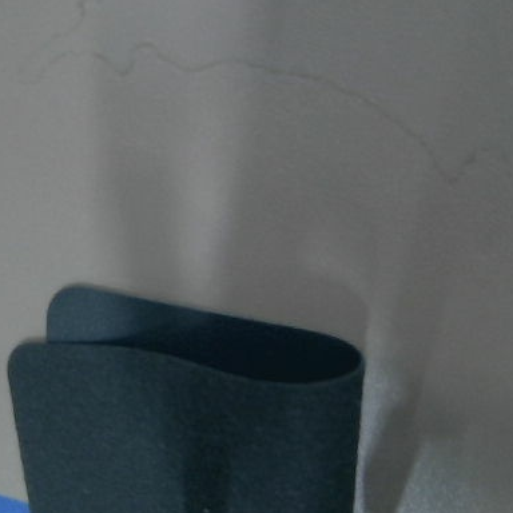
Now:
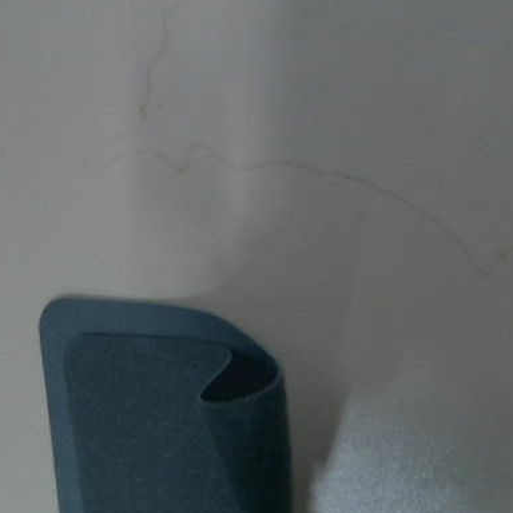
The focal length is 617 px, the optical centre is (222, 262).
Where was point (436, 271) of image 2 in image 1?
[399, 178]
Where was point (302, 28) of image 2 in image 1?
out of view
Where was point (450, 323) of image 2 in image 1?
[415, 236]
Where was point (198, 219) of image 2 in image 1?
[144, 128]
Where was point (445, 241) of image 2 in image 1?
[409, 144]
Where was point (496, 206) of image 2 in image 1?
[463, 103]
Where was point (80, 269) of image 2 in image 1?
[18, 188]
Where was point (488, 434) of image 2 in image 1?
[454, 356]
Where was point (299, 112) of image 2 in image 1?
[252, 3]
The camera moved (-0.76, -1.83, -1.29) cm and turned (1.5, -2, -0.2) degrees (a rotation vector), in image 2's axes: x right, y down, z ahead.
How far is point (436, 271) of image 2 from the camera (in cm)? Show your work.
In image 1: (399, 178)
Lens distortion: small
Corrected for the turn = (399, 178) rotated by (-1.5, 2, 0.2) degrees = (422, 194)
Disparity in y = 194 - 271 = -77 px
Pixels from centre = 194 - 262 = -68 px
Depth = (focal length * move down - pixels from centre * move ahead) / disparity = (617 * (-1.83) - (-68) * (-1.29)) / (-77) = (-1129.11 - 87.72) / (-77) = -1216.83 / (-77) = 15.8 cm
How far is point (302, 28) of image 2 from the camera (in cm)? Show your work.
In image 1: out of view, so can't triangulate
Depth by eye: about 15.2 cm
